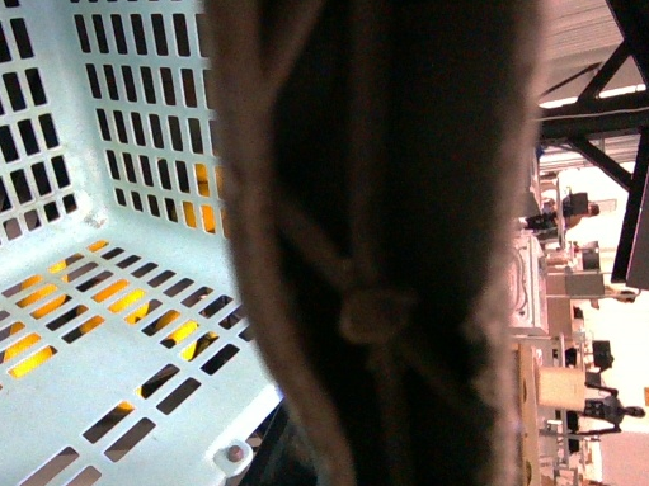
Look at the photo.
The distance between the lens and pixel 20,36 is 27 centimetres.
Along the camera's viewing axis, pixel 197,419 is 22 centimetres out.
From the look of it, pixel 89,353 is 26 centimetres from the camera.
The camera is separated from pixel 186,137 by 28 centimetres.
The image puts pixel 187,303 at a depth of 28 centimetres.
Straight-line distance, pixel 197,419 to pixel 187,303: 8 centimetres.
